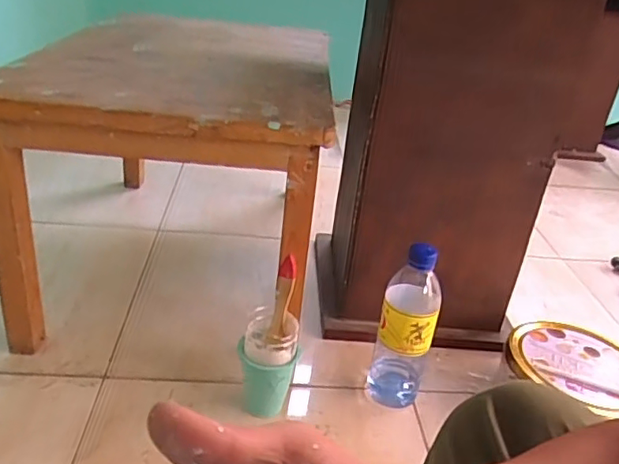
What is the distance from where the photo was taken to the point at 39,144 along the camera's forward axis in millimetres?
630

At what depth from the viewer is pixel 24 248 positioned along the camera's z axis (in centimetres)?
69.1

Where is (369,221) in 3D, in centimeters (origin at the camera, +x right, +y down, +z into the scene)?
(7.9, -1.4, 76.5)

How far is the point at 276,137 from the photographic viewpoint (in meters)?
0.613

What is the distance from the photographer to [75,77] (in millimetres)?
706

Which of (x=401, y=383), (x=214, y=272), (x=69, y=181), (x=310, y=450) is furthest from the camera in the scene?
(x=69, y=181)

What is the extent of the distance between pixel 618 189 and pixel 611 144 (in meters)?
0.492

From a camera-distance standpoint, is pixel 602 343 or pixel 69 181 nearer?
pixel 602 343

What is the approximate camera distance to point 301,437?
0.228 metres

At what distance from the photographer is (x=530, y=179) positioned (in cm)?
75.7

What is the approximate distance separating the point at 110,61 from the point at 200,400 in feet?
1.534

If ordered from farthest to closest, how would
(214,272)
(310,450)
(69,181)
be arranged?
1. (69,181)
2. (214,272)
3. (310,450)

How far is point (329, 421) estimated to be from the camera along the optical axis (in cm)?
70.9

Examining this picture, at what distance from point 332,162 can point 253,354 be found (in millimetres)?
913

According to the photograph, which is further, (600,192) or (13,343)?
(600,192)

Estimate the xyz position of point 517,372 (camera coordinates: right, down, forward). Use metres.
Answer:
(0.266, 0.179, 0.743)

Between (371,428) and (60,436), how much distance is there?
0.354 m

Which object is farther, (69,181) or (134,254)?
(69,181)

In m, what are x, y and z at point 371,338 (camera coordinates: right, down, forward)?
(0.090, 0.156, 0.846)

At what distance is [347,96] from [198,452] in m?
1.812

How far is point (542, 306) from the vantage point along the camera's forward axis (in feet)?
3.280

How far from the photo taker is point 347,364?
0.797m

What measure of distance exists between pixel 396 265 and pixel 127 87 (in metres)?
0.420
